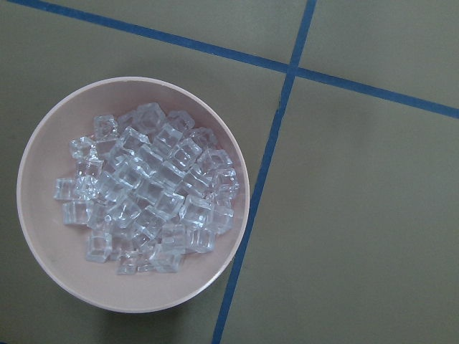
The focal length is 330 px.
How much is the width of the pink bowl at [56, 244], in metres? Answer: 0.202 m
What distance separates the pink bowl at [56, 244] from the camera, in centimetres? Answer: 31.5 cm
